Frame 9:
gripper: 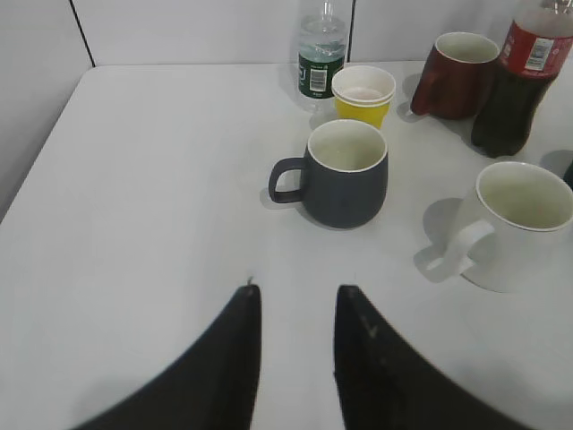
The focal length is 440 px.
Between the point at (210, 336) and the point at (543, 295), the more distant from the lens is the point at (543, 295).
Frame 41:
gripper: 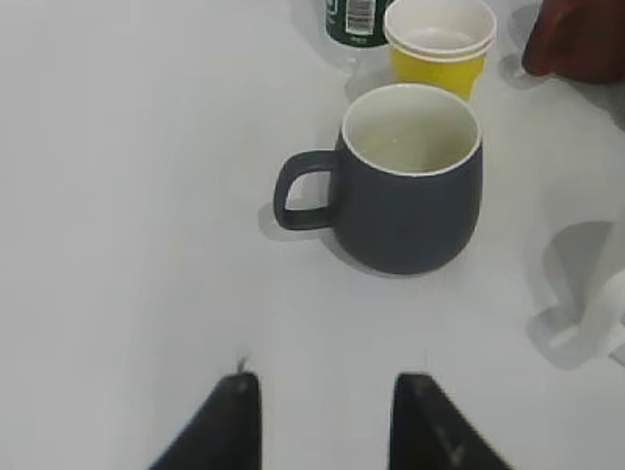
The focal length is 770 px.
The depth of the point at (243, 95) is 56.7 cm.
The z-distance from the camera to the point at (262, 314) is 42.7 cm.
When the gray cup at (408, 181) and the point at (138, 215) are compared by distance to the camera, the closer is the gray cup at (408, 181).
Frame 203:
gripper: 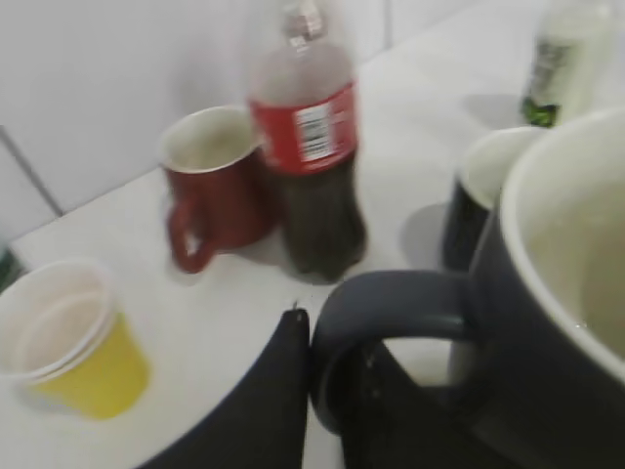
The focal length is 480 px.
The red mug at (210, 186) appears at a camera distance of 32.6 cm.
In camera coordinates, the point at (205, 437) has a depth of 6.7 cm.
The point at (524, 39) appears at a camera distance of 53.8 cm.
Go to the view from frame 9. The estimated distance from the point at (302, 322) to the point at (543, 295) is 21.5 cm.
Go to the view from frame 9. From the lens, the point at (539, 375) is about 34.3 cm away.
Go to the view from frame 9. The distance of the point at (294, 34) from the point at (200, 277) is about 40.7 cm.
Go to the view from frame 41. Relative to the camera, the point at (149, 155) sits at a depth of 51.8 cm.
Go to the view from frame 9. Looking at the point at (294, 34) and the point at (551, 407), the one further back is the point at (294, 34).
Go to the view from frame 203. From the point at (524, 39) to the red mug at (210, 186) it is 41.2 cm.
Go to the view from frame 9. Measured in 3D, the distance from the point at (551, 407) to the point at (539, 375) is 2.3 cm.
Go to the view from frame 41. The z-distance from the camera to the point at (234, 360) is 40.6 cm.
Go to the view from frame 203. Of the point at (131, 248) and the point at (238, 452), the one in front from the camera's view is the point at (238, 452).
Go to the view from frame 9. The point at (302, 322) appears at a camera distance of 37.4 cm.
